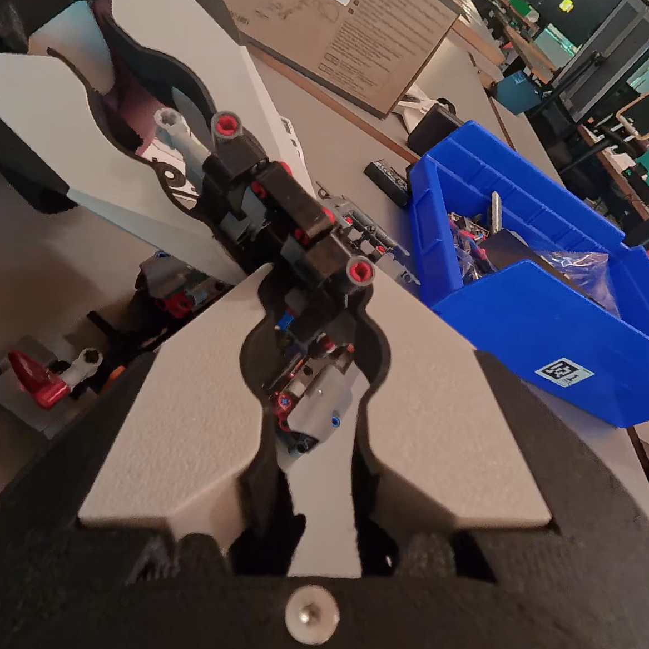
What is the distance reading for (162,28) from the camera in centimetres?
13.6

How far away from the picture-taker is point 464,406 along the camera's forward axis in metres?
0.082

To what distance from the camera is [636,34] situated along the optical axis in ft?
4.079

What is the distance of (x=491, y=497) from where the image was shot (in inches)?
2.67

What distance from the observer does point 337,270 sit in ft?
0.357

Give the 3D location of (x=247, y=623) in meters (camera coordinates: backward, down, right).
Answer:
(-0.050, 0.032, -0.008)

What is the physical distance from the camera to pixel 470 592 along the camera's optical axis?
0.053 metres

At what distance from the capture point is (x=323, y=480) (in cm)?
24.0

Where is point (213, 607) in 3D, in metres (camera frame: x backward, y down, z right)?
(-0.051, 0.031, -0.012)

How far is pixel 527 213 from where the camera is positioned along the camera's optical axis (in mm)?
498

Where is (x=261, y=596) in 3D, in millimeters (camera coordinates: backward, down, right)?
(-52, 31, -7)

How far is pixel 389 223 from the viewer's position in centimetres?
44.2
